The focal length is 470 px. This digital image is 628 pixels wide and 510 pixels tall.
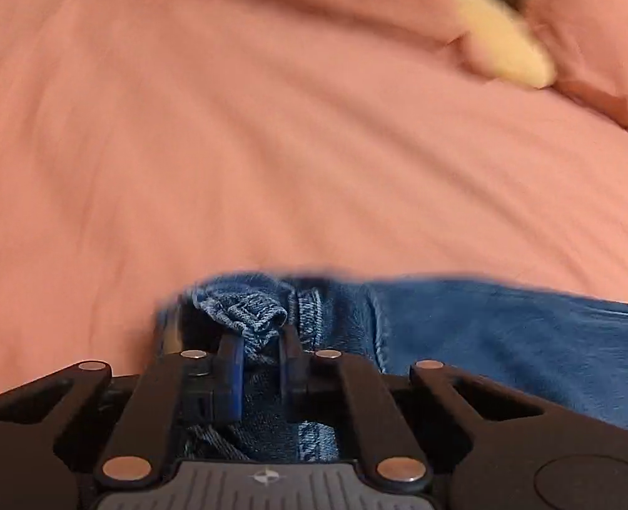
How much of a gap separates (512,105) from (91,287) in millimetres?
589

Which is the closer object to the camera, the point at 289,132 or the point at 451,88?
the point at 289,132

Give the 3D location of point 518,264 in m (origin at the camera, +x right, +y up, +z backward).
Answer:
(0.180, -0.011, -0.377)

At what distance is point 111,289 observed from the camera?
0.749 ft

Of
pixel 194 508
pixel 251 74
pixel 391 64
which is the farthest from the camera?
pixel 391 64

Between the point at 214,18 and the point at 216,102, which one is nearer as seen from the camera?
the point at 216,102

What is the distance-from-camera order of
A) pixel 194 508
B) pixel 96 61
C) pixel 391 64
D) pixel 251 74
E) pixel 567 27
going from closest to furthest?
1. pixel 194 508
2. pixel 96 61
3. pixel 251 74
4. pixel 391 64
5. pixel 567 27

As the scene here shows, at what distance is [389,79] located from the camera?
1.644ft

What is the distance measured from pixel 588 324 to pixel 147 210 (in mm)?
357

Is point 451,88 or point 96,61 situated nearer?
point 96,61

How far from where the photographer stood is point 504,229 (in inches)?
15.74

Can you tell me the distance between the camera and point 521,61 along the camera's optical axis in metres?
0.659

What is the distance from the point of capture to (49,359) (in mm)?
191

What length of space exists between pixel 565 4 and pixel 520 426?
0.862m

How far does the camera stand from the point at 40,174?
0.254 m

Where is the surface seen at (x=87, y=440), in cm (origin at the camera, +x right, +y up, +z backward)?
(-4.0, -3.5, -7.2)

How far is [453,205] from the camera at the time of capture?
393mm

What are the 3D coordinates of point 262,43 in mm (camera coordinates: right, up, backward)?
(-52, 228, -458)

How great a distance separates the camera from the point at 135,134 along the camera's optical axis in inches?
12.24

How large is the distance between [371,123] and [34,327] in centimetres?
34.4

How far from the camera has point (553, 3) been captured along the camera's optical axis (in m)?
0.662

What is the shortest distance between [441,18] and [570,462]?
0.652m

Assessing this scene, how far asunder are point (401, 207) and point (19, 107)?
31.0 centimetres
